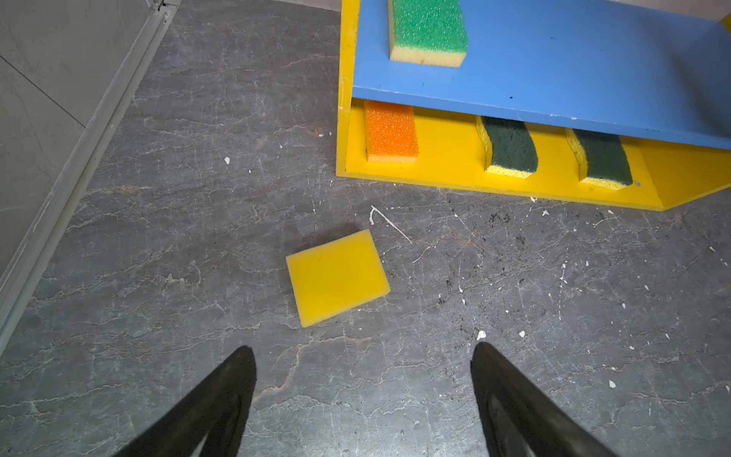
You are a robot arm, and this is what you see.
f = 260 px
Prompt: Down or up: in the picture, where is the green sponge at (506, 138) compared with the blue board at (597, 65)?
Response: down

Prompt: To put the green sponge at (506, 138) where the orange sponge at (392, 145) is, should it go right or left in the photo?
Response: left

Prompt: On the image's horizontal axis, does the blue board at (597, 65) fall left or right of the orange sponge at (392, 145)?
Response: right

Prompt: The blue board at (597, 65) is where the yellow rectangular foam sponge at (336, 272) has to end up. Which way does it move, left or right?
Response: right

